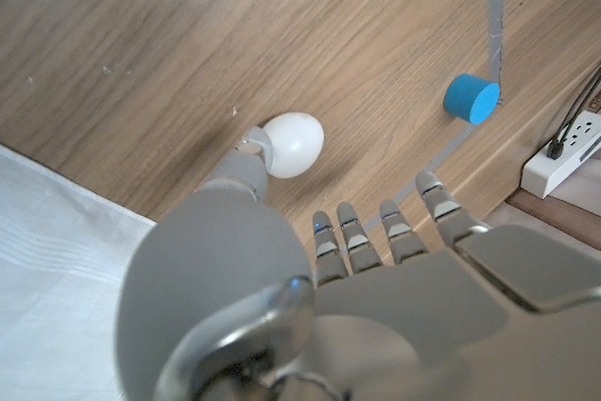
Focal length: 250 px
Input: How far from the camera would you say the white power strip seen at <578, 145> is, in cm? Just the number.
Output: 45.4
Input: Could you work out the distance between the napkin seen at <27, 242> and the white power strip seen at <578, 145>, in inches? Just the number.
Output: 28.7
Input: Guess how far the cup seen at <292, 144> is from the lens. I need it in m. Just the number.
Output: 0.180
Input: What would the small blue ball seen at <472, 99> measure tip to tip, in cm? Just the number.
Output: 5.3
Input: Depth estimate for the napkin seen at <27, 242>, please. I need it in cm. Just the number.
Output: 16.6
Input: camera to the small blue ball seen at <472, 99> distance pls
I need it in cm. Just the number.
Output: 25.6
